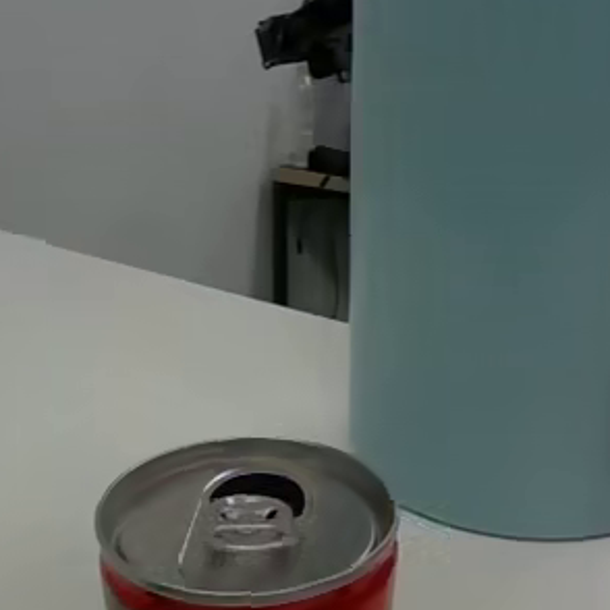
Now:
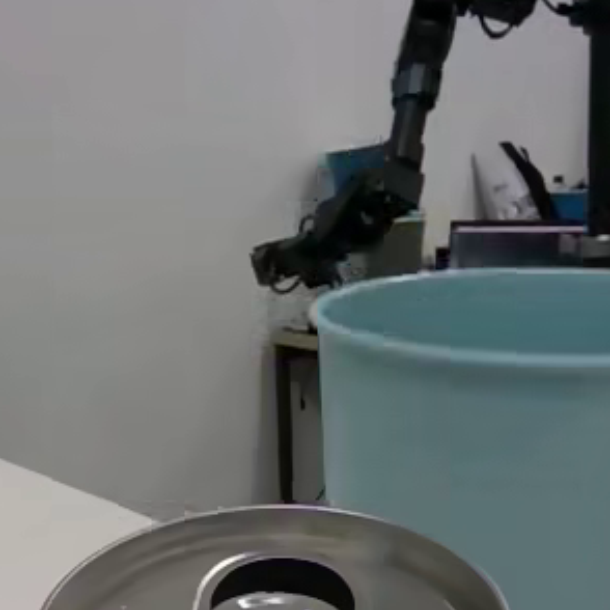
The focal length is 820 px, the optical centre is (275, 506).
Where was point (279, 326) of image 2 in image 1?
[277, 163]
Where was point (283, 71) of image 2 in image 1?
out of view
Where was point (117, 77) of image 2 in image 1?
out of view
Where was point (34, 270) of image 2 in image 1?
[22, 76]
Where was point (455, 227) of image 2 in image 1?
hidden
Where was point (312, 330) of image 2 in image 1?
[312, 162]
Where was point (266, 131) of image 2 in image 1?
out of view
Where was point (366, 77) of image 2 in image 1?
out of view
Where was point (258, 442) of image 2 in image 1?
[253, 285]
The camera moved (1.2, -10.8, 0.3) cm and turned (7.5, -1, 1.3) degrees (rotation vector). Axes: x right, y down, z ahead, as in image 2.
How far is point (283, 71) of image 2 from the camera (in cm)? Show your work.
In image 1: out of view, so can't triangulate
Depth by eye ≈ 169.8 cm
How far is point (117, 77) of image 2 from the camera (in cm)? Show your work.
In image 1: out of view, so can't triangulate
Depth by eye ≈ 142.4 cm
